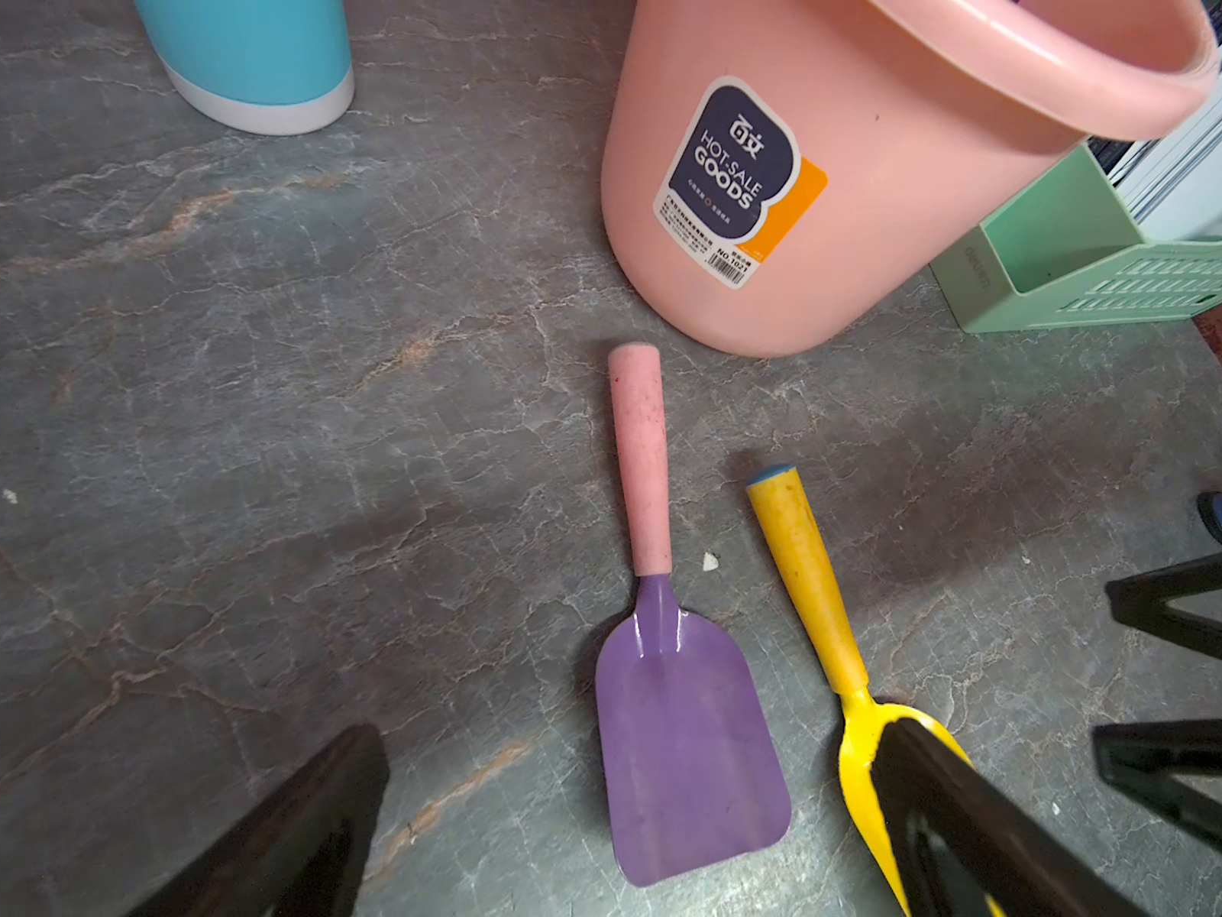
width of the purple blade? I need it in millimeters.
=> 69
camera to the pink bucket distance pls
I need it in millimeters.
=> 168
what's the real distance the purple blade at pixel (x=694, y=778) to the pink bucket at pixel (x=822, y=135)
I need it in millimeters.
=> 222
